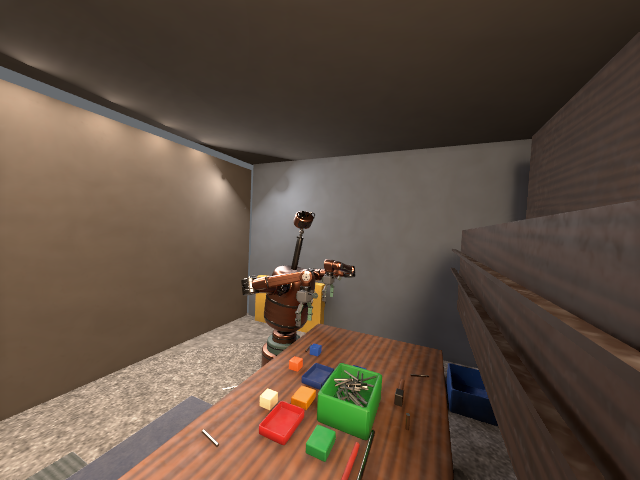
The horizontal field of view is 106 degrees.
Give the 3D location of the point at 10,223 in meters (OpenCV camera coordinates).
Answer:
(-2.250, -0.120, 1.774)

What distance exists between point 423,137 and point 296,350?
8.088 ft

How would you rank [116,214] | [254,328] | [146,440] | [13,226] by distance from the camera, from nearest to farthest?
[146,440] < [13,226] < [116,214] < [254,328]

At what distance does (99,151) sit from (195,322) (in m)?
2.19

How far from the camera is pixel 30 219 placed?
186.1cm

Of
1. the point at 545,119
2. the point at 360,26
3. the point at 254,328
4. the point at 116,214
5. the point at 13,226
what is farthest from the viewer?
the point at 254,328

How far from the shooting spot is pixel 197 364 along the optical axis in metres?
2.62

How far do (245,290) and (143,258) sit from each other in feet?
6.11

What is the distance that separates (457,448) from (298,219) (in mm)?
2005

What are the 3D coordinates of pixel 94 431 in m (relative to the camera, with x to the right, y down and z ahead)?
(-1.601, 1.360, 1.732)

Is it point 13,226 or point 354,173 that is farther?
point 354,173

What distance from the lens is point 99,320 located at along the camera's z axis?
2289mm

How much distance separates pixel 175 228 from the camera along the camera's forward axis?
2917 mm

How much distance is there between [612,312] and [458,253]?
132.3 centimetres

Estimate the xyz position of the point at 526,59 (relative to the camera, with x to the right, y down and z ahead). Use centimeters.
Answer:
(121.2, -106.0, 143.2)

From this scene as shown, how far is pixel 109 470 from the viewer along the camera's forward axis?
56.86 inches

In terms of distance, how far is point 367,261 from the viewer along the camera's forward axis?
330.0 centimetres

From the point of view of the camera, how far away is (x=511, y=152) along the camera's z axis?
262.8cm

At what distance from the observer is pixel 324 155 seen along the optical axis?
11.240ft

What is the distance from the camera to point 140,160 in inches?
99.63

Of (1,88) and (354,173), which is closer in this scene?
(1,88)

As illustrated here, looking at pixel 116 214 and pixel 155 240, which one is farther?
pixel 155 240

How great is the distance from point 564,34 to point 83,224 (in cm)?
356.8
